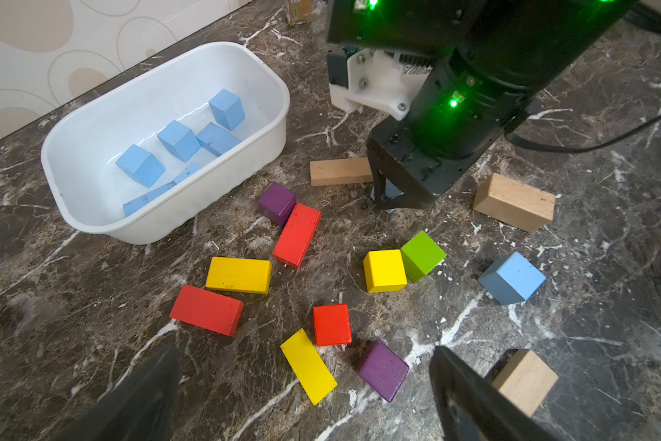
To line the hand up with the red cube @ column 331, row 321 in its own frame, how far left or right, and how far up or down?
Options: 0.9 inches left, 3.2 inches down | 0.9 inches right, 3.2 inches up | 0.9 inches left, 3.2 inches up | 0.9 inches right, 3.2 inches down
0.9 inches right, 3.2 inches down
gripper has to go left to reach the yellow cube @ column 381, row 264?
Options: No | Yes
No
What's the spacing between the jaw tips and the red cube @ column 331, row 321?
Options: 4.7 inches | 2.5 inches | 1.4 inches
4.7 inches
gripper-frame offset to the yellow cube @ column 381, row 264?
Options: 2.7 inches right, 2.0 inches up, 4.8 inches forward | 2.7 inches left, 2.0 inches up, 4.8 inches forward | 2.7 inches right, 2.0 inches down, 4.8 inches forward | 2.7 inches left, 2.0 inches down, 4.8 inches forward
2.7 inches right, 2.0 inches down, 4.8 inches forward
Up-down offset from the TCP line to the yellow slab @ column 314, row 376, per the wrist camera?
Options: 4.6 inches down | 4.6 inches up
4.6 inches down
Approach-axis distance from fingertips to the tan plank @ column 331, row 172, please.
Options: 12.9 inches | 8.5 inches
8.5 inches
